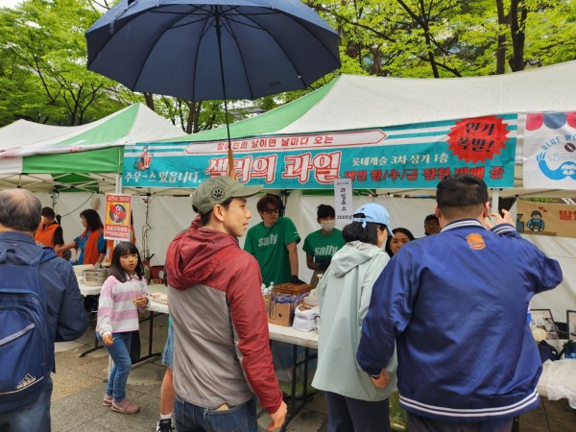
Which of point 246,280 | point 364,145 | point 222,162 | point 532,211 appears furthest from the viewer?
point 532,211

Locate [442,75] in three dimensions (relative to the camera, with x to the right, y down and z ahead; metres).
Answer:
(3.70, -3.37, 9.26)

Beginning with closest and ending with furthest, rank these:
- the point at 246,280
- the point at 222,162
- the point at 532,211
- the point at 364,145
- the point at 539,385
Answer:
the point at 246,280 → the point at 539,385 → the point at 364,145 → the point at 222,162 → the point at 532,211

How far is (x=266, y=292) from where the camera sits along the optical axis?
146 inches

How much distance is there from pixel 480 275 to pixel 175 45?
2.70 m

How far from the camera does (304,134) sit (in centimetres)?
338

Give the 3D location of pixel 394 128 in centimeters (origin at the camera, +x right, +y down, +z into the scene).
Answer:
(83, -68, 300)

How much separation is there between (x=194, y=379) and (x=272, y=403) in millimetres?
347

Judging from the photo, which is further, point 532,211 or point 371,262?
point 532,211

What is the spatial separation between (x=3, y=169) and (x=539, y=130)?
6.08 m

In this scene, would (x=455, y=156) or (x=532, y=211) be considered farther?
(x=532, y=211)

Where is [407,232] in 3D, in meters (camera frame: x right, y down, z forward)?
(1.45, 0.20, 4.68)

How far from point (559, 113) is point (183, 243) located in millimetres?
2429

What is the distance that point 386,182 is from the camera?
306 cm

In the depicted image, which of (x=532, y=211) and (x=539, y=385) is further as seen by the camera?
(x=532, y=211)

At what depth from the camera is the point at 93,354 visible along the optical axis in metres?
5.04

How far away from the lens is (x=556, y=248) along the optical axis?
18.1 feet

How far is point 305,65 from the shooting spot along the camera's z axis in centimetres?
293

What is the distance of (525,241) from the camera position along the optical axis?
171cm

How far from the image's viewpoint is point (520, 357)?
5.20 feet

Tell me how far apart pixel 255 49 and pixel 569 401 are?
10.7 feet

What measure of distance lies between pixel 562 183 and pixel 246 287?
213cm

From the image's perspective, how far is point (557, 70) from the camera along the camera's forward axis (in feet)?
10.7
